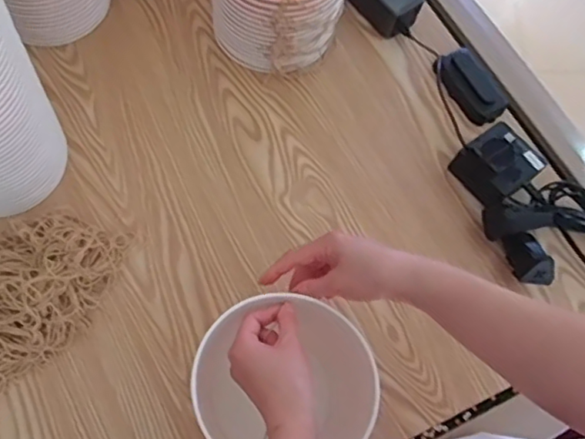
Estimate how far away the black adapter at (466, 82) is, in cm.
72.9
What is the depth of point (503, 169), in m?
0.650
